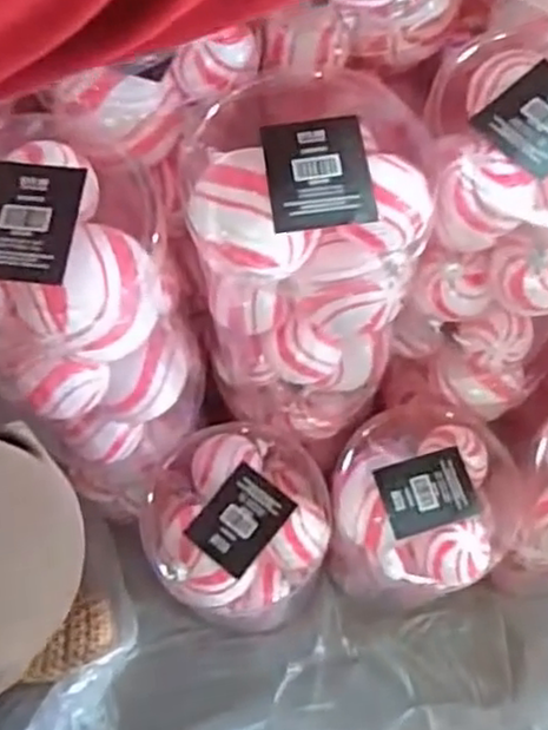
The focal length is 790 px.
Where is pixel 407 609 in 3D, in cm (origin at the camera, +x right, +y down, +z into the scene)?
(11.7, 21.2, 69.2)

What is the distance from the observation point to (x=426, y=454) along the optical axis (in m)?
0.553

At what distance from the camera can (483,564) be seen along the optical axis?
0.531 m

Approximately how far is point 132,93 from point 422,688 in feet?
1.744

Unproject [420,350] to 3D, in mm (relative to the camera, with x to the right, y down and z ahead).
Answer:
(113, -11, 604)

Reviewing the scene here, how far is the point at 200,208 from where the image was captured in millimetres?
389

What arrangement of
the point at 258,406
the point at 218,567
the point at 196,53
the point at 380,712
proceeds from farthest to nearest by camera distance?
the point at 380,712, the point at 258,406, the point at 218,567, the point at 196,53

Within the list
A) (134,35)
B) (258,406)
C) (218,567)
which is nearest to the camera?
(134,35)

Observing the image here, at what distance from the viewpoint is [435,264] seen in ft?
1.590

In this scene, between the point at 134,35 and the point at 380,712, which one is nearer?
the point at 134,35

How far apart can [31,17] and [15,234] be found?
0.222 metres

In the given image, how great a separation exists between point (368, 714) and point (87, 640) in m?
0.241

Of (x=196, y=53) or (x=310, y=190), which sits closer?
(x=310, y=190)

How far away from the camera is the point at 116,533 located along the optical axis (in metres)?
0.745

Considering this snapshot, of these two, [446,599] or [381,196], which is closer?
[381,196]

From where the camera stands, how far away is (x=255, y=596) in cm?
55.3

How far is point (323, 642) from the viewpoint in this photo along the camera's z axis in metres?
0.681

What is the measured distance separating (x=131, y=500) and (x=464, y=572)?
0.923ft

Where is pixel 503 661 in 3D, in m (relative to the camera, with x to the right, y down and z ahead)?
(0.202, 0.258, 0.692)

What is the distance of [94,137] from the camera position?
41.1 centimetres

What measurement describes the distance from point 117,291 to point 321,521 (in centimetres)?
24.4

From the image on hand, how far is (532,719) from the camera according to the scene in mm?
665

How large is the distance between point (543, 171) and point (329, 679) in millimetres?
476
